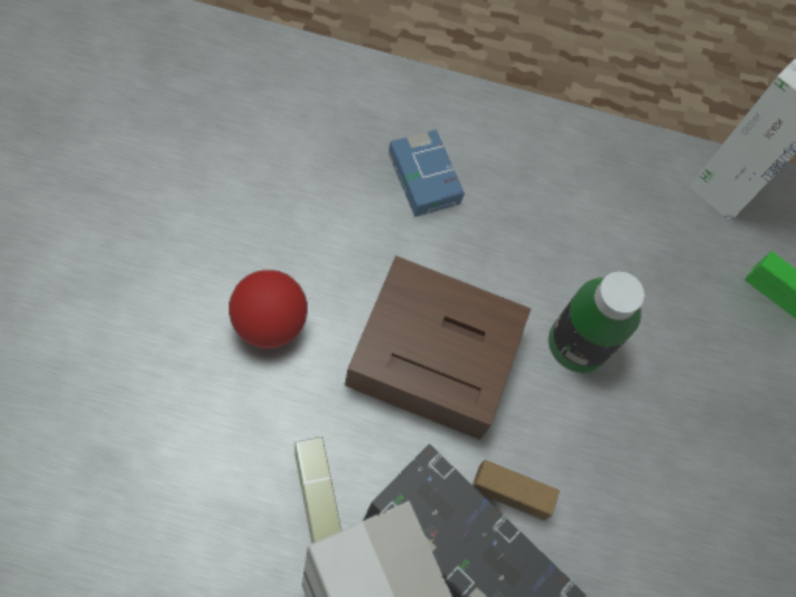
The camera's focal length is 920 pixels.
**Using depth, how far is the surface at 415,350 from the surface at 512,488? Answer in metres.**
0.12

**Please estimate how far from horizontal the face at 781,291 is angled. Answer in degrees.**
89

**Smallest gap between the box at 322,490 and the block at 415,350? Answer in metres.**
0.05

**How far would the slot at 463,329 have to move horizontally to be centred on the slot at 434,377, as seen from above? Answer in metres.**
0.04

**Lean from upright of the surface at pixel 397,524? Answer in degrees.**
90

